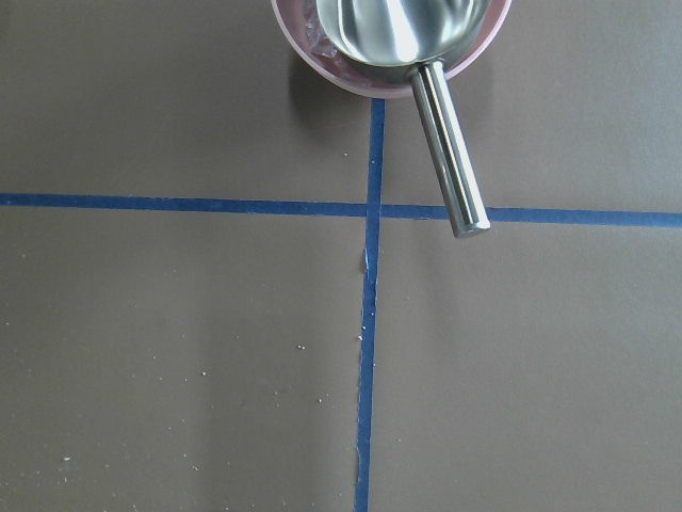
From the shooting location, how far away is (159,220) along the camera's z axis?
0.378 m

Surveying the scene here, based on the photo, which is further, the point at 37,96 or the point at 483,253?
the point at 37,96

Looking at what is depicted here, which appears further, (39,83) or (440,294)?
(39,83)

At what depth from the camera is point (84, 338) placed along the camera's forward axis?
1.253ft

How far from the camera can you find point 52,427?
384 millimetres

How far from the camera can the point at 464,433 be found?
1.180ft

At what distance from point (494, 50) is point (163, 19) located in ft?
0.824

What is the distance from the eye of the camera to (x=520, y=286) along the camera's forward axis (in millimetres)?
357

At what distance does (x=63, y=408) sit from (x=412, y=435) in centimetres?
27.0

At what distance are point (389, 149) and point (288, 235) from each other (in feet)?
0.323

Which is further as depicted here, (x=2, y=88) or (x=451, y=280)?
(x=2, y=88)

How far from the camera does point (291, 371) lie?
0.370m

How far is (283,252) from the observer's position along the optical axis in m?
0.370

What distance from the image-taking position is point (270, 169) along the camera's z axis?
14.61 inches

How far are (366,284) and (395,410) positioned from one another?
0.095 metres

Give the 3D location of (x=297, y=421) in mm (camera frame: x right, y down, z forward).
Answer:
(-33, 125, 369)

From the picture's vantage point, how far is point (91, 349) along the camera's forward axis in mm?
382

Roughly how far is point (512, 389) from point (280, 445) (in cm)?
17.6

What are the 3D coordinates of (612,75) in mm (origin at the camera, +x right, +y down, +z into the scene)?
(194, -129, 353)

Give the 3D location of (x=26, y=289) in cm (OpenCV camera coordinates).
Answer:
(-24.8, 2.8, 38.6)

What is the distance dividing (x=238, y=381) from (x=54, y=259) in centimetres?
17.2
